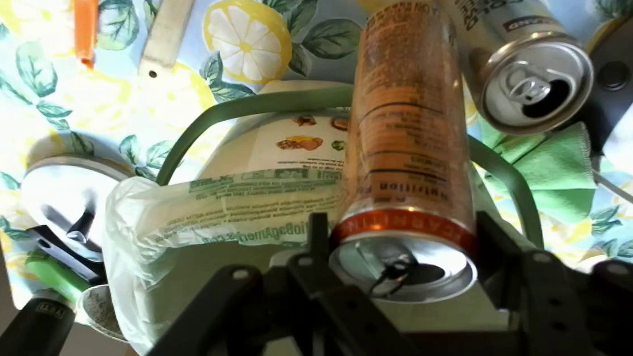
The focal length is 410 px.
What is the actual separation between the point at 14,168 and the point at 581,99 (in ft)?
1.82

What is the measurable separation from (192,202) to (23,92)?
314 mm

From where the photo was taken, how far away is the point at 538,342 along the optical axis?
0.08m

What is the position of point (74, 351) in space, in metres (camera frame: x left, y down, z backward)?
(0.720, 0.520, -1.245)

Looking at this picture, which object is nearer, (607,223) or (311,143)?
(311,143)

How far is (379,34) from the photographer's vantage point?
7.84 inches

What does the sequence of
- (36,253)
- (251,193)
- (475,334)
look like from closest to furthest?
1. (475,334)
2. (251,193)
3. (36,253)

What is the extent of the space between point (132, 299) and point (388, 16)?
21.7 centimetres

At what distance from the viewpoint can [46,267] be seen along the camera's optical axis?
0.57 m

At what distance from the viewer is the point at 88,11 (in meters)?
0.35

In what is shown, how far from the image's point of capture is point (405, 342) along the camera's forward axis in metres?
0.08

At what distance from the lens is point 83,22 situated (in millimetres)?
356

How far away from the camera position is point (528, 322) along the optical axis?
0.290 feet

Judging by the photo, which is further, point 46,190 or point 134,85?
point 46,190

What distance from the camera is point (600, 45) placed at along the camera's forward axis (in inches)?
13.27

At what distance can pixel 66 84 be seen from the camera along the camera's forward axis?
16.06 inches

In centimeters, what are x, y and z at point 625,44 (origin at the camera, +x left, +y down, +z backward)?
(-23.9, -10.3, -31.8)

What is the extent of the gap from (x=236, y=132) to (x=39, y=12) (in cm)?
21.5

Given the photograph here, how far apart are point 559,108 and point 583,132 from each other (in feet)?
0.51

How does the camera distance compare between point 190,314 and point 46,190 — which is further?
point 46,190

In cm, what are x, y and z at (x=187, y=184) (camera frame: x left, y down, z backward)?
(7.1, 0.3, -22.8)

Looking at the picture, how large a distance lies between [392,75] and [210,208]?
114 mm

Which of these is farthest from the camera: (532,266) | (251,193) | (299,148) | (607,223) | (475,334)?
(607,223)
